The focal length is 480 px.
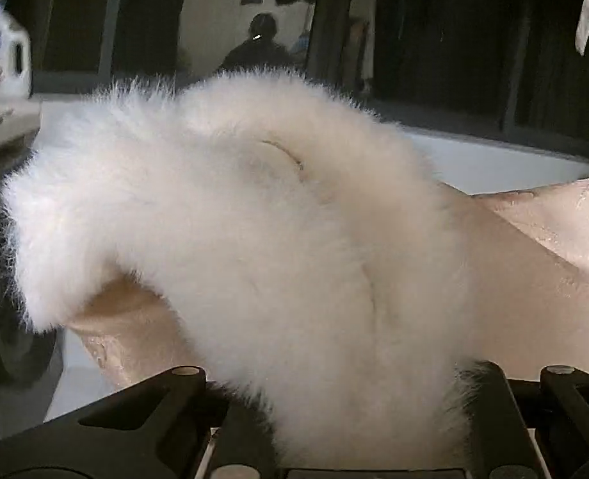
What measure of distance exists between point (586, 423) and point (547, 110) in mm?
1855

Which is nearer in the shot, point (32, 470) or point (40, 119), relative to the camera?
point (32, 470)

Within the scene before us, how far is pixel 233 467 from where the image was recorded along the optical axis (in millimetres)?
66

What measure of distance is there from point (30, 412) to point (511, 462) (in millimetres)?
1543

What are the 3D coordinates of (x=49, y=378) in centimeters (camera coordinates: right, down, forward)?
(-84.0, 45.9, 140.7)

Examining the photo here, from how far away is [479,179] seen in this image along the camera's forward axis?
1.603 metres

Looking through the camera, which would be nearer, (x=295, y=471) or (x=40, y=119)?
(x=295, y=471)

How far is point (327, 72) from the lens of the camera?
1522 millimetres

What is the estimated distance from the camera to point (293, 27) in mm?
1463

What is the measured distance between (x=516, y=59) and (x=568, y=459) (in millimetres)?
1775

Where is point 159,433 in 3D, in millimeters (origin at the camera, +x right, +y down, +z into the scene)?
(-24, 32, 73)

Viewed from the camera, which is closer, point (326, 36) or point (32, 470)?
point (32, 470)

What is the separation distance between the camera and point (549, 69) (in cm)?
152.7

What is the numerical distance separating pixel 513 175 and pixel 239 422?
5.740 ft

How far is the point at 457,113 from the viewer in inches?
62.86

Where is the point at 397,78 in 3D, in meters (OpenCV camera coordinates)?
(0.343, -0.552, 1.537)

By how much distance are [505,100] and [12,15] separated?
1.780 m

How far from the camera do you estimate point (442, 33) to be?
1.469 metres

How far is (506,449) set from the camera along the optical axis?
0.209 feet

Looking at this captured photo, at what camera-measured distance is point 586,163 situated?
1.629 m

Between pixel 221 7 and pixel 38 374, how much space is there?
50.89 inches
